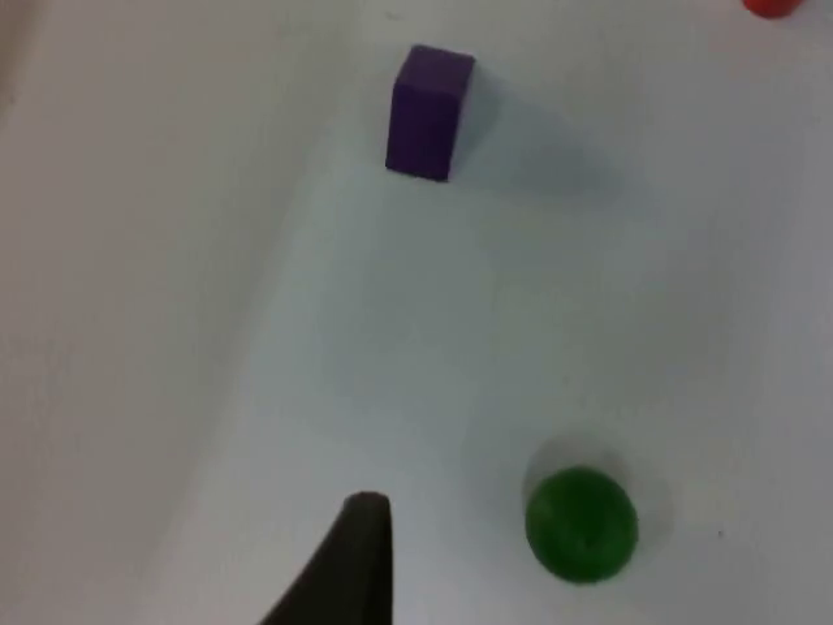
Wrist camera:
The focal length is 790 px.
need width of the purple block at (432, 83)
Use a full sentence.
From the image, the width of the purple block at (432, 83) is estimated at 2.9 cm.
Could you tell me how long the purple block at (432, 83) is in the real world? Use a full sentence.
The maximum extent of the purple block at (432, 83) is roughly 5.6 cm.
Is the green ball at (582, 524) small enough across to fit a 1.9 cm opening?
no
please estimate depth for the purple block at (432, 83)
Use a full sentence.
The distance from the camera to the purple block at (432, 83) is 33.4 cm.
